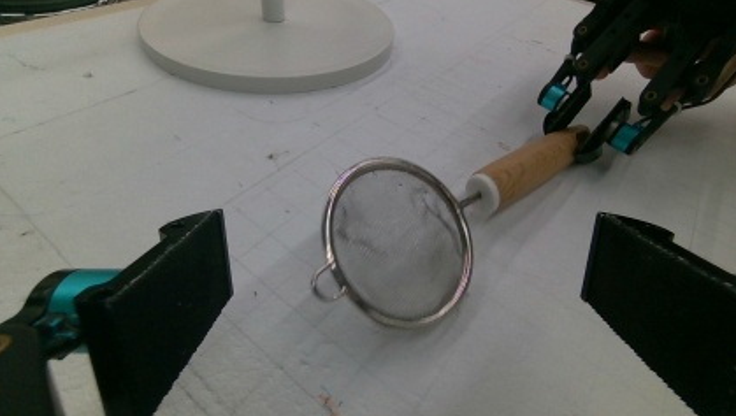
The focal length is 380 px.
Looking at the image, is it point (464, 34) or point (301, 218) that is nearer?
point (301, 218)

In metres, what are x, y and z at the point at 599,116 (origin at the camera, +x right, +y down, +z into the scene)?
(0.181, -0.072, 0.296)

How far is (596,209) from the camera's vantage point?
21.8 cm

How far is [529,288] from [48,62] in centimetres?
34.1

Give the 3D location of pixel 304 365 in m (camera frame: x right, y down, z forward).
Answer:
(-0.023, 0.058, 0.139)

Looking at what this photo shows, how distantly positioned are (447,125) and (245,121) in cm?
13.4

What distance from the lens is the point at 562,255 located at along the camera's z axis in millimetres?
190

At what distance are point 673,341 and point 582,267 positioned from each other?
0.424ft

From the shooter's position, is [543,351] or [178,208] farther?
[178,208]

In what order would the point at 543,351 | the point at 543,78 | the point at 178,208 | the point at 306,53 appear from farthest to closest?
the point at 543,78 > the point at 306,53 > the point at 178,208 > the point at 543,351

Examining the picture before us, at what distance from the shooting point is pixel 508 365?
148 mm

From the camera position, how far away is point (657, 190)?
237mm

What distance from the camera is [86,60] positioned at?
272 millimetres

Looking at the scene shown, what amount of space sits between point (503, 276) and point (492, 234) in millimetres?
26

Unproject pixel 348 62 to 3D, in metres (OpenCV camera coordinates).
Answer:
(-0.015, -0.110, 0.286)

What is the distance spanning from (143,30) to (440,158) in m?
0.246

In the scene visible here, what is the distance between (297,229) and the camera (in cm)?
18.4

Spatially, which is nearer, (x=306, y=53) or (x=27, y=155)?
(x=27, y=155)

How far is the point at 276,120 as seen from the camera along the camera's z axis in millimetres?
246

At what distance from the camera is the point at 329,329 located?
15.0 cm

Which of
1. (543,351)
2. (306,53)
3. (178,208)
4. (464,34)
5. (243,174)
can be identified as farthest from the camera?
(464,34)

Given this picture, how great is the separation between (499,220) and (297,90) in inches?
6.45

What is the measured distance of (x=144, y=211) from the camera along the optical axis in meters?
0.182
